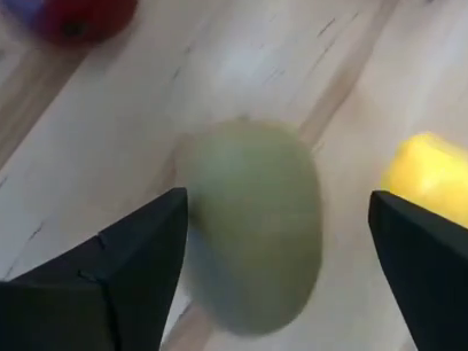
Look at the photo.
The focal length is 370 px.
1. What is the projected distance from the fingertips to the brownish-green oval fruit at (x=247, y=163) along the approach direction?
approx. 4.6 cm
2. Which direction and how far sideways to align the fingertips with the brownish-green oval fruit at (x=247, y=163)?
left 1.0 cm
